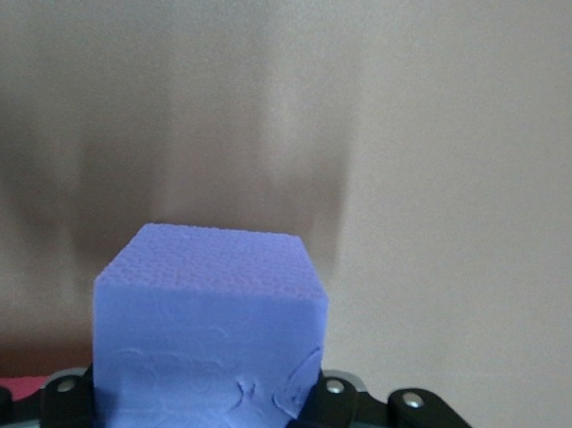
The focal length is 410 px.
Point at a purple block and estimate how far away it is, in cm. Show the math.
Location: (210, 316)
Edge pixels: (93, 340), (323, 340)
Apparent size = 323 − 93 = 230 px
Actual size ≈ 6.0 cm
Distance = focal length × actual size ÷ apparent size = 410 × 6.0 ÷ 230 = 10.7 cm
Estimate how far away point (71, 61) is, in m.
0.145
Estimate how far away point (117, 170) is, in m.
0.155
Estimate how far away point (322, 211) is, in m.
0.164
